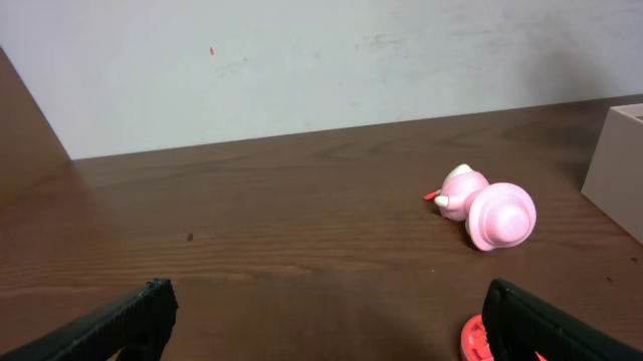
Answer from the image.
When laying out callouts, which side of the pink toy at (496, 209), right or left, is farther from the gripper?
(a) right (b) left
(a) right
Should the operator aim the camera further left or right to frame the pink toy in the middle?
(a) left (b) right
(b) right
